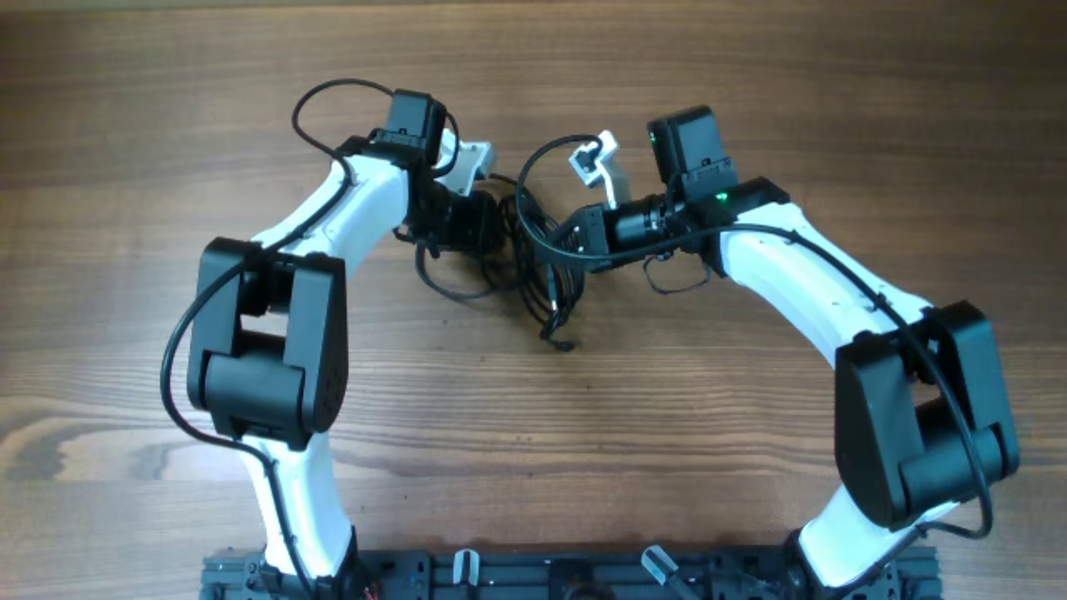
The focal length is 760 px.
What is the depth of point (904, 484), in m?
0.459
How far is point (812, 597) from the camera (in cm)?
69.9
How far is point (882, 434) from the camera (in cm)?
45.1
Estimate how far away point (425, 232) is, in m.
0.817
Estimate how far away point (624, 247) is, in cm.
74.5
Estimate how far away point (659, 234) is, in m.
0.725
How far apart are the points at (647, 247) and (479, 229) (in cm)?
19.5
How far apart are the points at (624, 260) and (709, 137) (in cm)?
14.6
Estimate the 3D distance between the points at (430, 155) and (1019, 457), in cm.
56.4
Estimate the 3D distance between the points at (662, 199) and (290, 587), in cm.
49.3
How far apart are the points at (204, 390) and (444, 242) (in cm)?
37.7
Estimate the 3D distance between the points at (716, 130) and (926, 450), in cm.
33.0
